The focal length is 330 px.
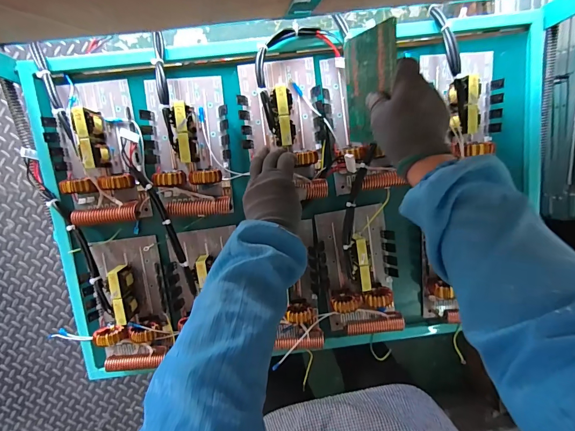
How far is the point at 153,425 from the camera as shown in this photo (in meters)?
0.234

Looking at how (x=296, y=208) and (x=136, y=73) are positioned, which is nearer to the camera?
(x=296, y=208)

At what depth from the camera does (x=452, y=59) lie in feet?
1.768

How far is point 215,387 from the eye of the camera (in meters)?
0.255

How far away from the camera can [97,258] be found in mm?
545

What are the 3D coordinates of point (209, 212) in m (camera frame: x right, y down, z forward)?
(-0.126, -0.005, 0.526)

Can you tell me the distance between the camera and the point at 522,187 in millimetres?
620

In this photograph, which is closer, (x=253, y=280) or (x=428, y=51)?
(x=253, y=280)

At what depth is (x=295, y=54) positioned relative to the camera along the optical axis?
562 mm

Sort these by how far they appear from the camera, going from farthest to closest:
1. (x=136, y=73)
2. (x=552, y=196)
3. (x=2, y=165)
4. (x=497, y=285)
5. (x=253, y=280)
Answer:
(x=2, y=165) → (x=552, y=196) → (x=136, y=73) → (x=253, y=280) → (x=497, y=285)

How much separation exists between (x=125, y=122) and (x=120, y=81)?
0.067m

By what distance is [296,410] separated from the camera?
0.563m

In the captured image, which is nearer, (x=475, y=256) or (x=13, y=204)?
(x=475, y=256)

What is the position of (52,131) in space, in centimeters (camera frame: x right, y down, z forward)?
(-37.7, -13.5, 52.0)

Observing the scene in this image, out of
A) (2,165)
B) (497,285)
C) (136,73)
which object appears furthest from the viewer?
(2,165)

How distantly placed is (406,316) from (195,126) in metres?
0.532

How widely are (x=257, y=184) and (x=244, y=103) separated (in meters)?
0.163

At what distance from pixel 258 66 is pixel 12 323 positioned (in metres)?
1.093

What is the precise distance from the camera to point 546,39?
59.3 cm

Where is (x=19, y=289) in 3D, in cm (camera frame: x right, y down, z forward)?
(-81.6, 22.5, 97.6)

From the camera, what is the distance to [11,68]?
51.8 centimetres

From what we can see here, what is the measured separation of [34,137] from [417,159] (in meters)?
0.565

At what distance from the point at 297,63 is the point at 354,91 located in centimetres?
11.8
